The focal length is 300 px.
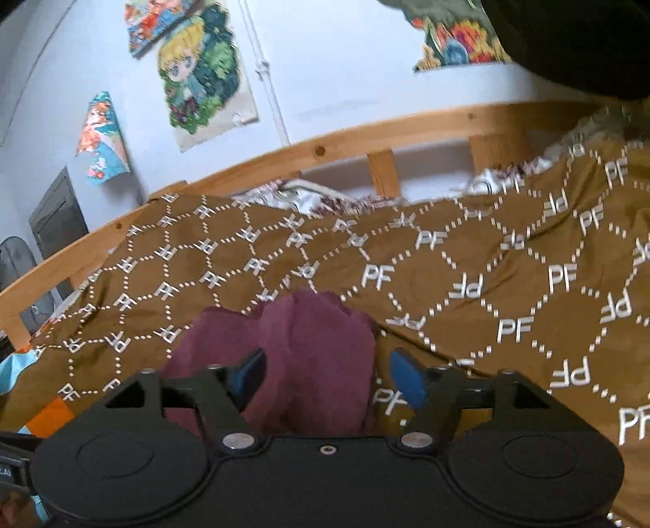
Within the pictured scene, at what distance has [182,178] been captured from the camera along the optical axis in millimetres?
719

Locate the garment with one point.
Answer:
(309,358)

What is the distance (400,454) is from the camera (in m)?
0.05

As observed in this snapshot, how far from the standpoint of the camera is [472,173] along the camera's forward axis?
1.604ft

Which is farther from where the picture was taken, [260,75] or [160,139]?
[160,139]

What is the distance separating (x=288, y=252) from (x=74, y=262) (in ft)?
1.49

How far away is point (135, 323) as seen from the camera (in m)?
0.35

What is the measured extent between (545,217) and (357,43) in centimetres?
47.5

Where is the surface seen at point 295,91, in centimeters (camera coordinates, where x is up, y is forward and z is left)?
(39.2, 54.2, 7.1)

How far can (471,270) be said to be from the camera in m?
0.28

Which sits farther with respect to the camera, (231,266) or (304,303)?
(231,266)

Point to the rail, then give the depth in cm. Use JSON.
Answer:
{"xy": [366, 134], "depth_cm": 49.2}

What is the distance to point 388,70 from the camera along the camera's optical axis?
0.47 metres

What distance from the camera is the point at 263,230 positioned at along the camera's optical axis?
489 mm

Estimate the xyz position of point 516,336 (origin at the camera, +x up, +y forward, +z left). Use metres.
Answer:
(-0.047, 0.217, -0.157)

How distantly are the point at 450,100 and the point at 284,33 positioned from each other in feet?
1.21

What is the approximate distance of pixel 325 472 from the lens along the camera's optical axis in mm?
48

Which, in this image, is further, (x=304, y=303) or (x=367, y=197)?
(x=367, y=197)

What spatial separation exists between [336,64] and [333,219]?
0.33m
